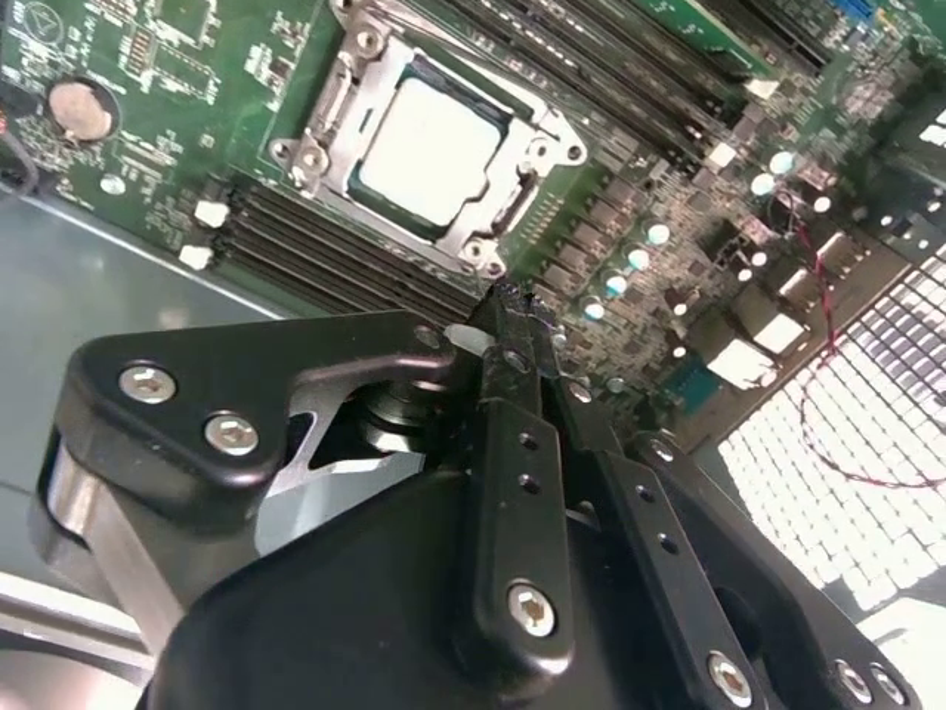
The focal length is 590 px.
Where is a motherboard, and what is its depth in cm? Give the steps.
Pixel: (349, 156)
Endpoints: (74, 205), (858, 205)
Apparent size = 858 - 74 = 784 px
True size ~ 30.7 cm
Distance = focal length * true size / apparent size = 590 * 30.7 / 784 = 23.1 cm
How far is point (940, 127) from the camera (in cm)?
19.6
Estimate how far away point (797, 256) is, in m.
0.23
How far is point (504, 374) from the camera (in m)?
0.11
